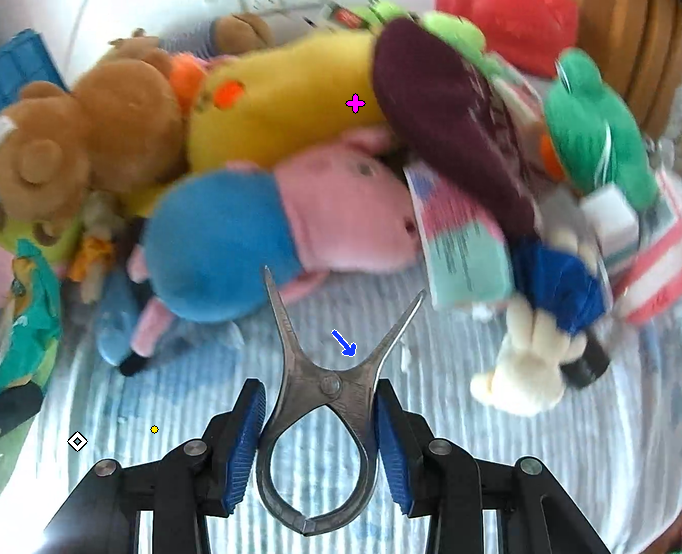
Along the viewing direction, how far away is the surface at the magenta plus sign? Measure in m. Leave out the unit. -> 0.186
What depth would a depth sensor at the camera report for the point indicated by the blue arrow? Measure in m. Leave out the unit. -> 0.190
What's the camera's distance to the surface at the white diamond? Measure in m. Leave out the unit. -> 0.153
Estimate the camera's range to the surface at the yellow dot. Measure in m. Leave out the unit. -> 0.164
